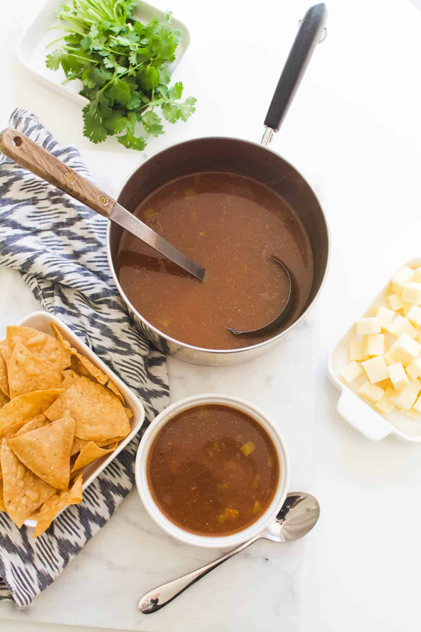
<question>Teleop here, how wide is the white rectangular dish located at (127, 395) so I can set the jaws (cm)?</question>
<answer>That'd be about 15.0 centimeters.</answer>
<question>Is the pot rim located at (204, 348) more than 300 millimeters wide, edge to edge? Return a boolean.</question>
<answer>false</answer>
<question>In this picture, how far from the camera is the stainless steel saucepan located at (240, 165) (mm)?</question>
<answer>It's 737 millimeters away.</answer>
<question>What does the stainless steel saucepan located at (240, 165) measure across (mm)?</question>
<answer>About 173 millimeters across.</answer>
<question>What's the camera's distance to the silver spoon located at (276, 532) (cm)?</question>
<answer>I'd estimate 71.5 centimeters.</answer>
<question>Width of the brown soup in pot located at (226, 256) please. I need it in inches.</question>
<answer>Approximately 7.0 inches.</answer>
